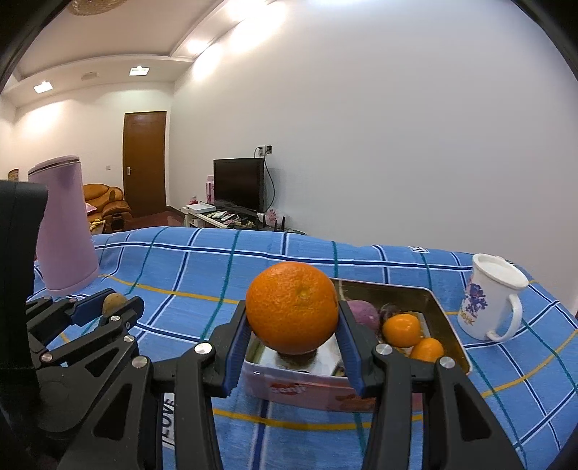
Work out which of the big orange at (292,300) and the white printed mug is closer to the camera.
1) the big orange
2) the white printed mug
1

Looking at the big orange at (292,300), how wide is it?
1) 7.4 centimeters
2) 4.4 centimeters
2

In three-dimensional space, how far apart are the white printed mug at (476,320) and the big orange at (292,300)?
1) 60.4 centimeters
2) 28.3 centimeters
2

